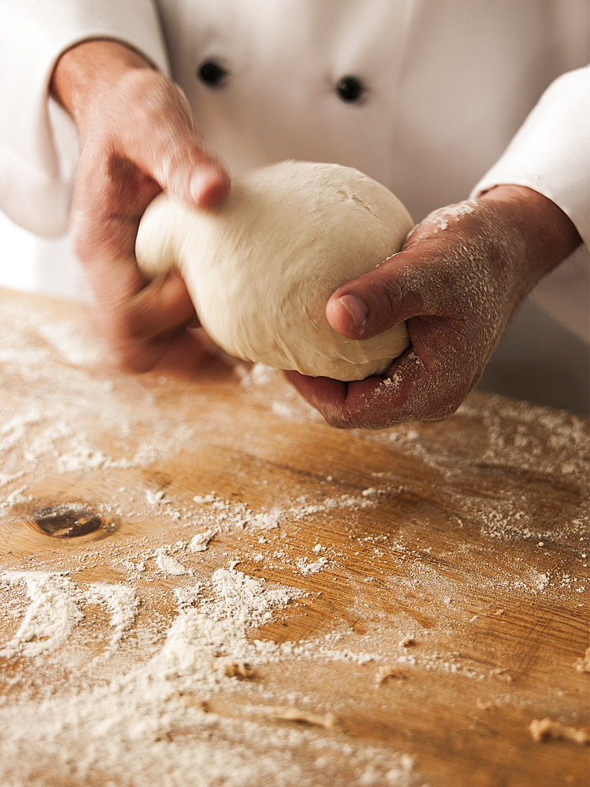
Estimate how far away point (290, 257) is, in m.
0.544
